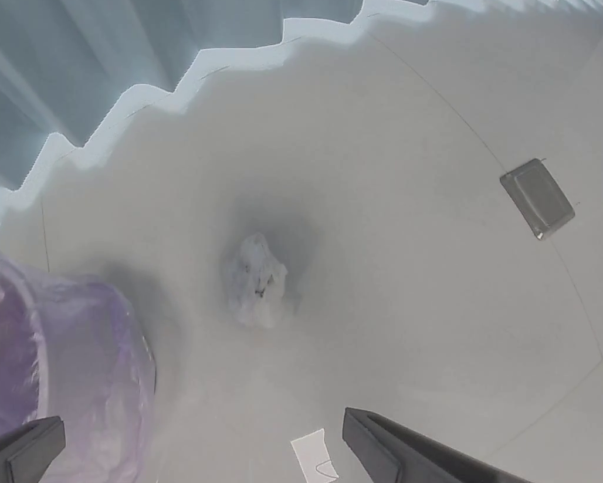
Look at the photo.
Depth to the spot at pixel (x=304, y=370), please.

I'd say 37.9 cm.

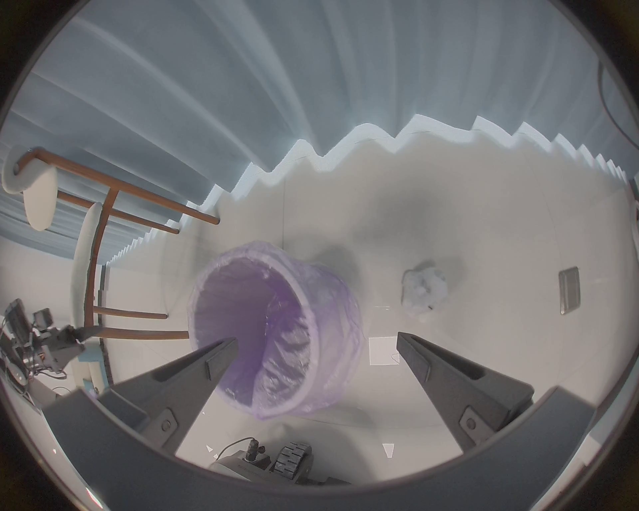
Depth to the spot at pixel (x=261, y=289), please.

I'd say 30.1 cm.

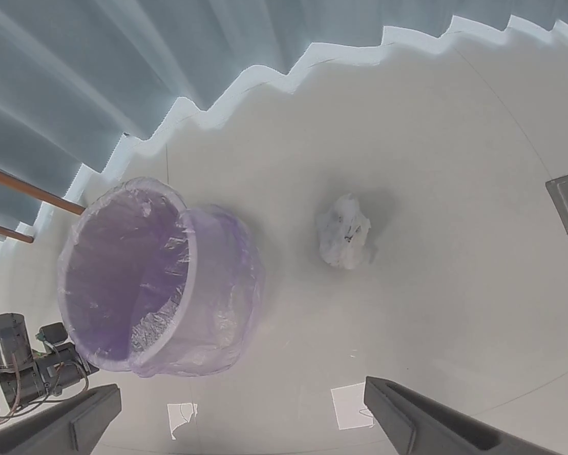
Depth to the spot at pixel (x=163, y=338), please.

I'd say 22.0 cm.

